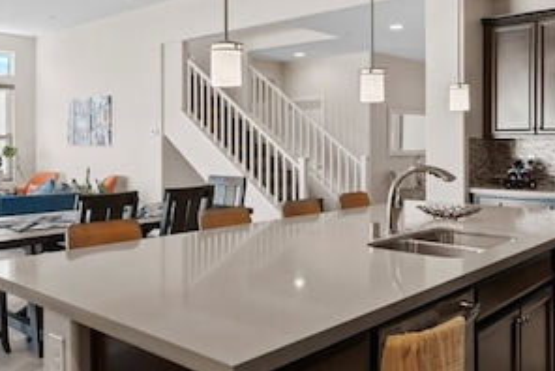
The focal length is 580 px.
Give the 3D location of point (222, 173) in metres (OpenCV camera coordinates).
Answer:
(-0.73, -0.17, 7.40)

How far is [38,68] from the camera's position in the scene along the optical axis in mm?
10303

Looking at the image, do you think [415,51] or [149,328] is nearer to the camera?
[149,328]

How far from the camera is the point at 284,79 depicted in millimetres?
10476

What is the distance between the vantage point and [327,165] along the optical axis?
23.8ft

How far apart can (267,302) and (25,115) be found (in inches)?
392

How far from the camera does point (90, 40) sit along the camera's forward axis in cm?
909

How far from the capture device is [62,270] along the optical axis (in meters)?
1.90

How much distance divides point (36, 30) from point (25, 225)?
684cm

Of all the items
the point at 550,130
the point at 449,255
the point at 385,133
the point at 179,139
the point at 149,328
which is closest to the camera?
the point at 149,328

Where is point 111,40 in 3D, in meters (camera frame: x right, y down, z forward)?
(-2.60, -2.27, 8.71)

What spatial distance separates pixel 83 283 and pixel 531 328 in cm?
185

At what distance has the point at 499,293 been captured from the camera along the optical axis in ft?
7.28

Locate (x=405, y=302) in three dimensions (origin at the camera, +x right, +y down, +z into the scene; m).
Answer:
(0.34, 0.31, 1.63)

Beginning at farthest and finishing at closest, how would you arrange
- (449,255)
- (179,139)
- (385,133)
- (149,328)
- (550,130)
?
(385,133)
(179,139)
(550,130)
(449,255)
(149,328)

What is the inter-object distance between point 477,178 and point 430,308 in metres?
4.01

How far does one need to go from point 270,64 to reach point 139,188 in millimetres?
3387

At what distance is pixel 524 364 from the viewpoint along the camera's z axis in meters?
2.49

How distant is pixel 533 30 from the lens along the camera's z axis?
5.22 metres

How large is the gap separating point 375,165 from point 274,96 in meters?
2.09

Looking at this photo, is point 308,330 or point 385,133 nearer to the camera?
point 308,330

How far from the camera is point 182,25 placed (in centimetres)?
758

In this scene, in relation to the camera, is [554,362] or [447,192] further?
[447,192]
